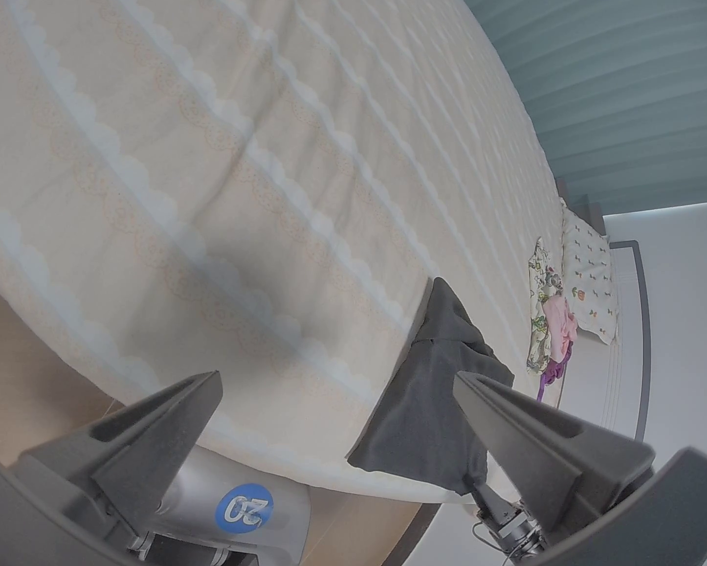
Depth estimate for pixel 340,408, please.
Approx. 196 millimetres

How far does pixel 381,227 sit from pixel 132,336?
Approx. 207 millimetres

what depth is pixel 381,227 at
Approx. 230 millimetres

Camera distance of pixel 255,279?
Approx. 154 millimetres

If you stretched a string from pixel 149,211 straight to pixel 503,90, how long would it be?
Approx. 1024 millimetres

Using depth, how far is pixel 255,279 from pixel 301,183?
Approx. 78 millimetres

Which lies at the greater depth: pixel 132,336 or pixel 301,183?
Pixel 301,183

What is the distance between the camera and pixel 149,211?
Approx. 111 millimetres

